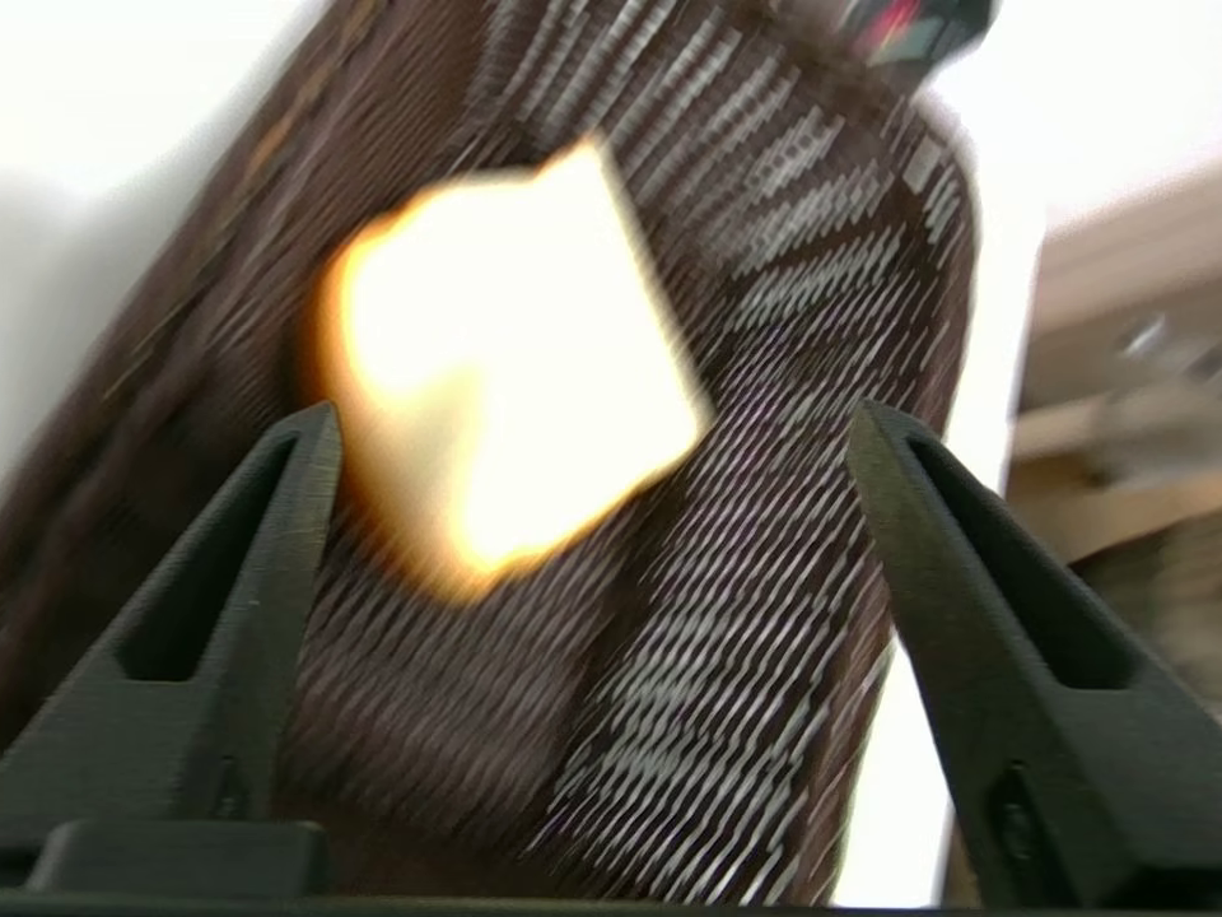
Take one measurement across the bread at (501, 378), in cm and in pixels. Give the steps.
Actual size ≈ 11.1 cm
Edge pixels: (424, 188), (568, 542)
Size in the image = √((568 − 424)² + (542 − 188)²) = 382 px
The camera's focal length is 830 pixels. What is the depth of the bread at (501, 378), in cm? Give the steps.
Depth = focal length × actual size ÷ size in the image = 830 × 11.1 ÷ 382 = 24.1 cm
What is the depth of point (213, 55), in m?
0.288
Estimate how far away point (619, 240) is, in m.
0.293
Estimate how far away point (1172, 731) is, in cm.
7.5
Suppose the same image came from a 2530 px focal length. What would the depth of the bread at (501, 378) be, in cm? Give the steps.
Depth = focal length × actual size ÷ size in the image = 2530 × 11.1 ÷ 382 = 73.5 cm
